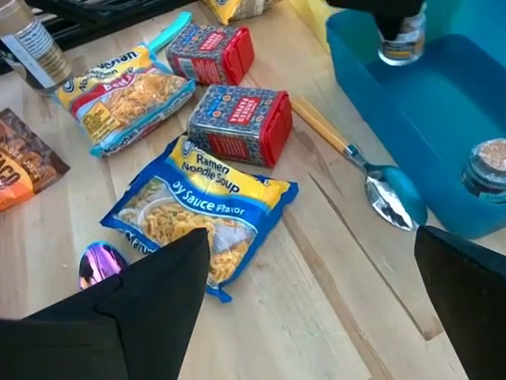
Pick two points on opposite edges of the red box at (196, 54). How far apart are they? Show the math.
Physical size ≈ 9.9 cm
Edge pixels: (166, 53), (253, 56)
Apparent size = sqrt((253 - 166)^2 + (56 - 53)^2) = 87 px
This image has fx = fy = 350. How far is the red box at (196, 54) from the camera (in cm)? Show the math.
Depth = focal length * physical size / apparent size = 350 * 9.9 / 87 = 39.8 cm
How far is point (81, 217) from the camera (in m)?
0.33
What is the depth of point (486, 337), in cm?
7.6
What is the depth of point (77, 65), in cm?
48.5
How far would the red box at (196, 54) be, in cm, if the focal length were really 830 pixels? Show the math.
Depth = focal length * physical size / apparent size = 830 * 9.9 / 87 = 94.4 cm
